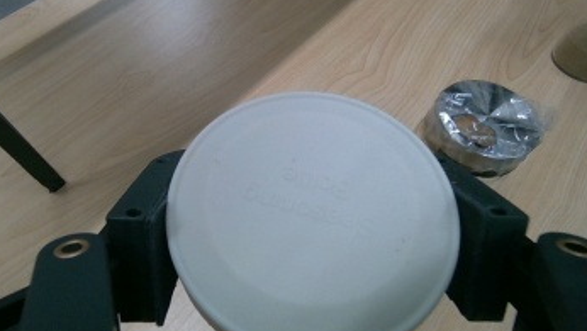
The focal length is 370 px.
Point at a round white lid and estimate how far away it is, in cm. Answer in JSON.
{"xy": [314, 224], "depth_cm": 8.3}
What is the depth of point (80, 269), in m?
0.066
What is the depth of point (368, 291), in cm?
7.6
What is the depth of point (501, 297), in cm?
8.0
